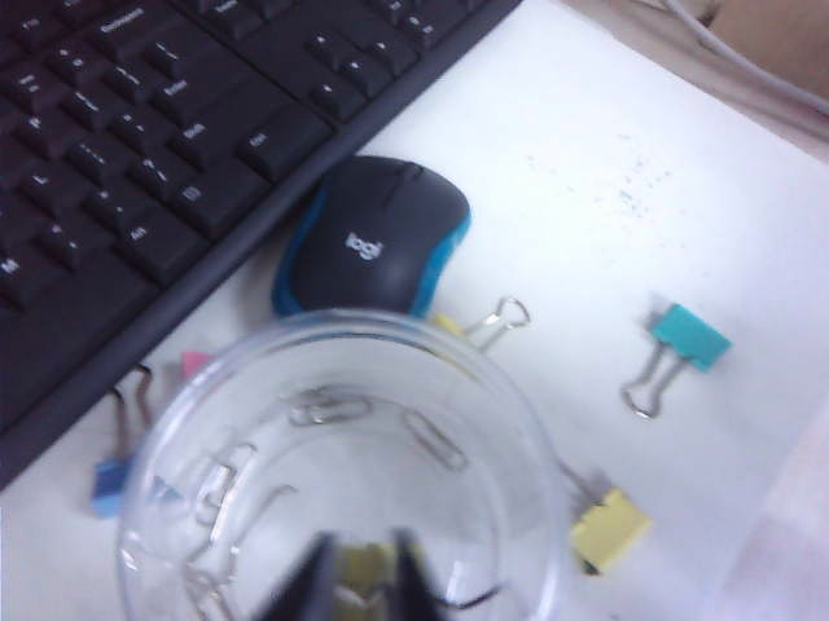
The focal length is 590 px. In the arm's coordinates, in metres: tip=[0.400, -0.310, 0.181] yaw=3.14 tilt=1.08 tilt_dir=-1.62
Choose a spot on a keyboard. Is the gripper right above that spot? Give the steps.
Keyboard: pixel (169, 128)
Spot straight below the gripper: (360, 613)
Error right in the image ≈ -0.084 m
Error up in the image ≈ 0.157 m
Image right, in the arm's axes = (cos(yaw), sin(yaw)) = (cos(3.14), sin(3.14)) = (-1.000, 0.002)
Image up, in the arm's axes = (-sin(yaw), cos(yaw)) = (-0.002, -1.000)
Move = error right × image right + error up × image up = -0.084 × (-1.000, 0.002) + 0.157 × (-0.002, -1.000) = (0.084, -0.157) m
Goal = tip + move = (0.400, -0.310) + (0.084, -0.157) = (0.484, -0.467) m
Distance to move = √(0.084² + (-0.157)²) = 0.178 m
Lined up (within 0.02 m)? 0.178 ≥ 0.02, so no
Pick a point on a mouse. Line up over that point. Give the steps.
Mouse: pixel (378, 233)
Spot straight below the gripper: (360, 613)
Error right in the image ≈ -0.003 m
Error up in the image ≈ 0.110 m
Image right, in the arm's axes = (cos(yaw), sin(yaw)) = (cos(3.14), sin(3.14)) = (-1.000, 0.002)
Image up, in the arm's axes = (-sin(yaw), cos(yaw)) = (-0.002, -1.000)
Move = error right × image right + error up × image up = -0.003 × (-1.000, 0.002) + 0.110 × (-0.002, -1.000) = (0.003, -0.110) m
Goal = tip + move = (0.400, -0.310) + (0.003, -0.110) = (0.403, -0.420) m
Distance to move = √(0.003² + (-0.110)²) = 0.110 m
Lined up before the move (within 0.02 m)? 0.110 ≥ 0.02, so no
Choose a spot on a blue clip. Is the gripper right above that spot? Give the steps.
Blue clip: pixel (680, 330)
Spot straight below the gripper: (360, 613)
Error right in the image ≈ 0.121 m
Error up in the image ≈ 0.104 m
Image right, in the arm's axes = (cos(yaw), sin(yaw)) = (cos(3.14), sin(3.14)) = (-1.000, 0.002)
Image up, in the arm's axes = (-sin(yaw), cos(yaw)) = (-0.002, -1.000)
Move = error right × image right + error up × image up = 0.121 × (-1.000, 0.002) + 0.104 × (-0.002, -1.000) = (-0.121, -0.104) m
Goal = tip + move = (0.400, -0.310) + (-0.121, -0.104) = (0.279, -0.414) m
Distance to move = √((-0.121)² + (-0.104)²) = 0.160 m
Lined up (within 0.02 m)? 0.160 ≥ 0.02, so no
